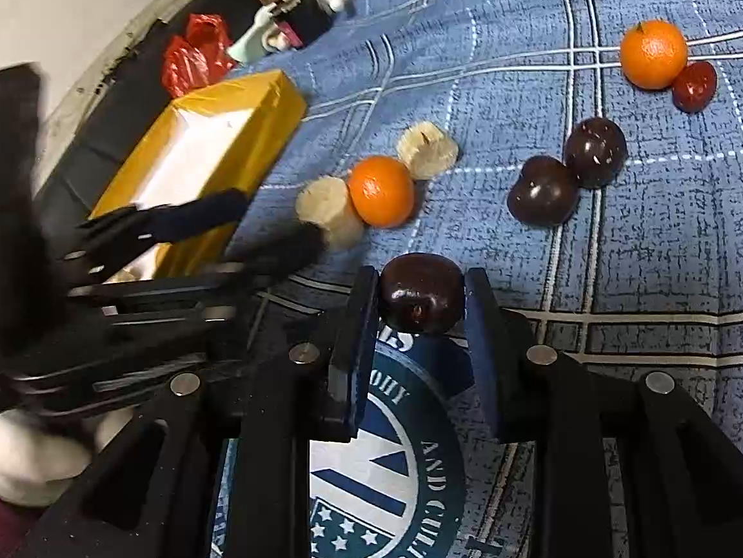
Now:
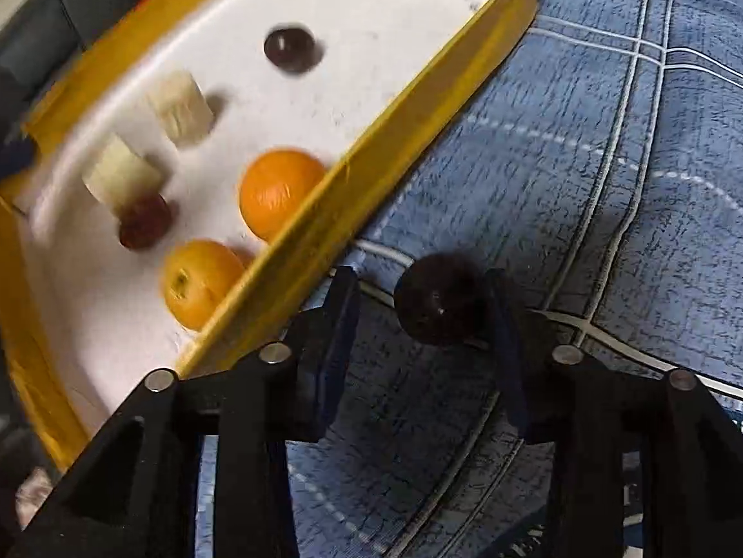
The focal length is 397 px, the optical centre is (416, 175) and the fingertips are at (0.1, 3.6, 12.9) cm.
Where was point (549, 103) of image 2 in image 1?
[298, 162]
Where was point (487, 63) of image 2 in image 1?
[263, 155]
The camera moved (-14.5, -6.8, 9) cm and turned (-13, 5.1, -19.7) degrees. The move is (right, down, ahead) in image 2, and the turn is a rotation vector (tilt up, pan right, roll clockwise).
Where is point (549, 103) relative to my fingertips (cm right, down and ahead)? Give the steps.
In image 1: (298, 162)
Lens distortion: small
Corrected for the turn = (298, 162) rotated by (13, -5.1, 19.7) degrees = (281, 20)
Parallax in x = 281 - 549 = -268 px
Pixels from centre = 281 - 416 = -135 px
Depth = (focal length × move right - pixels from centre × move ahead) / parallax = (397 × (-14.5) - (-135) × 9) / (-268) = (-5756.5 - (-1215)) / (-268) = -4541.5 / (-268) = 16.9 cm
Right of the camera ≈ 6.0 cm
Down from the camera ≈ -3.2 cm
From the fingertips = (right, down, depth) - fingertips = (6.0, -3.2, 16.9) - (0.1, 3.6, 12.9) = (5.9, -6.8, 4.0) cm
Between the fingers? no
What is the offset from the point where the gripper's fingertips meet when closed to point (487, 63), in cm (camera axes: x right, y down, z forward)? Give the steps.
In image 1: (263, 155)
Lens distortion: small
Corrected for the turn = (263, 155) rotated by (13, -5.1, 19.7) degrees = (245, -2)
Parallax in x = 245 - 487 = -242 px
Pixels from centre = 245 - 416 = -171 px
Depth = (focal length × move right - pixels from centre × move ahead) / parallax = (397 × (-14.5) - (-171) × 9) / (-242) = (-5756.5 - (-1539)) / (-242) = -4217.5 / (-242) = 17.4 cm
Right of the camera ≈ 3.3 cm
Down from the camera ≈ -5.1 cm
From the fingertips = (right, down, depth) - fingertips = (3.3, -5.1, 17.4) - (0.1, 3.6, 12.9) = (3.2, -8.7, 4.5) cm
Between the fingers? no
